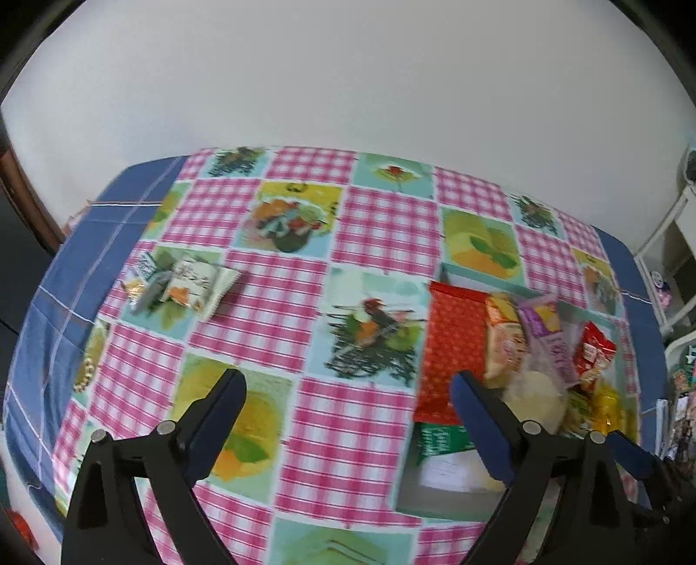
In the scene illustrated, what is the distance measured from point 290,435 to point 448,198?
13.77 inches

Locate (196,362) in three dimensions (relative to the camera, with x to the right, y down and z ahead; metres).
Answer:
(-0.147, 0.063, 0.227)

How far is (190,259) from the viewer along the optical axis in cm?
27.2

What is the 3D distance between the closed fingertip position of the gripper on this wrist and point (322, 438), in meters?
0.11

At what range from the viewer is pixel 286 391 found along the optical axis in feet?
0.72

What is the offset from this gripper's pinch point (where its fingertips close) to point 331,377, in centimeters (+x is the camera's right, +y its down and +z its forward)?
(-1.3, 3.5, 9.8)

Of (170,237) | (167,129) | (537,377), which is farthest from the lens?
(167,129)

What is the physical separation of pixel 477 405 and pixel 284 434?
17.2cm

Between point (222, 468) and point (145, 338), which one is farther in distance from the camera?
point (145, 338)

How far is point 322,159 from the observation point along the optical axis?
364 mm

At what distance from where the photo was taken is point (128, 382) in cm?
20.7

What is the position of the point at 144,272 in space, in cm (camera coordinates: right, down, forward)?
(-23.8, -3.1, 24.7)

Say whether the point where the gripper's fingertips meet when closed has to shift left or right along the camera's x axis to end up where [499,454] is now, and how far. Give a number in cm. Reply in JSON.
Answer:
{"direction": "right", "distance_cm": 4.9}

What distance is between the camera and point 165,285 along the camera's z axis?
10.48 inches

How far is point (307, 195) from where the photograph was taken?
1.090ft

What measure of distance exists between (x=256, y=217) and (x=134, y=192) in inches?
13.20

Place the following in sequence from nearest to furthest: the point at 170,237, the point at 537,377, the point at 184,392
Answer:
the point at 537,377 < the point at 184,392 < the point at 170,237

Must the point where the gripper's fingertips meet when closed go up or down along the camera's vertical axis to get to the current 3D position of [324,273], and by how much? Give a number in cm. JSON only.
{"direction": "up", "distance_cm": 6.2}

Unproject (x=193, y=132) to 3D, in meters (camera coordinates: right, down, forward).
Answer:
(-0.290, -0.313, 0.372)

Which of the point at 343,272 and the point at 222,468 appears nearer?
the point at 222,468

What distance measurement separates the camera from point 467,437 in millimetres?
175

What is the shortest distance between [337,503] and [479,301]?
214 mm

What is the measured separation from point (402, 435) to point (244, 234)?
0.919 feet

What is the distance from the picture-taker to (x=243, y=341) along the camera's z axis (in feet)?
0.79

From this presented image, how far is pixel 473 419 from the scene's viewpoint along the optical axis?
8.6cm

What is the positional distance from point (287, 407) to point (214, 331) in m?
0.11
